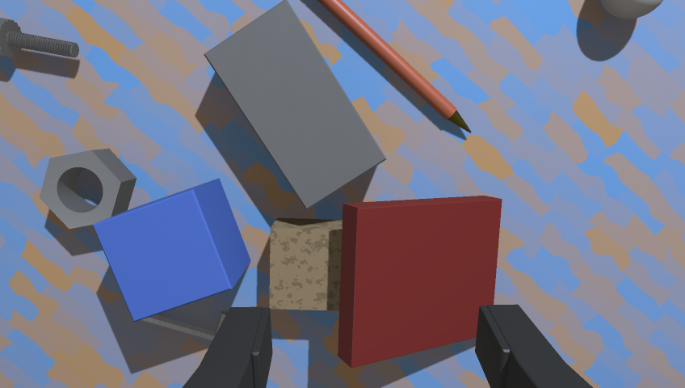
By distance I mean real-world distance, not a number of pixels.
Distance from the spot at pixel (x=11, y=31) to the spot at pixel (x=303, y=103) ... 15.9cm
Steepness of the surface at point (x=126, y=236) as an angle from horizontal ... 0 degrees
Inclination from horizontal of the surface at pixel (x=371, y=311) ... 29 degrees
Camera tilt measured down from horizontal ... 82 degrees
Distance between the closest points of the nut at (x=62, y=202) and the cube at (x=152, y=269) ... 0.4cm
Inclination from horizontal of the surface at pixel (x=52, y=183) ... 1 degree
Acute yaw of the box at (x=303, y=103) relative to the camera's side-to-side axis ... 57 degrees
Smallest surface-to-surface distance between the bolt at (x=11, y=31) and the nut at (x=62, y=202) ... 4.9cm
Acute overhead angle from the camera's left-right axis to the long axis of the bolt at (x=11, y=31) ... 10 degrees
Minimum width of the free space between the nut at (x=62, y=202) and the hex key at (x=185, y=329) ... 5.8cm
